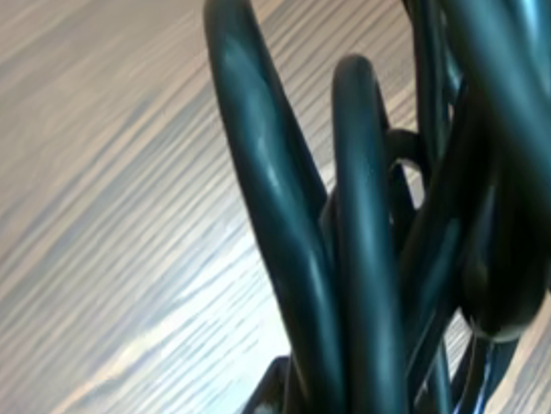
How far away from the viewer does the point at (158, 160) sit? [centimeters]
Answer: About 44.2 cm.
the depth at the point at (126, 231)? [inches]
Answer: About 16.7 in.
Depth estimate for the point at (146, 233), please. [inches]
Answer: About 16.7 in.
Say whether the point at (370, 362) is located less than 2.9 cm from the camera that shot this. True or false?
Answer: False.
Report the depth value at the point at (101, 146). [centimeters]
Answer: About 44.8 cm.
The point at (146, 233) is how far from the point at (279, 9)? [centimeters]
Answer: About 19.3 cm.
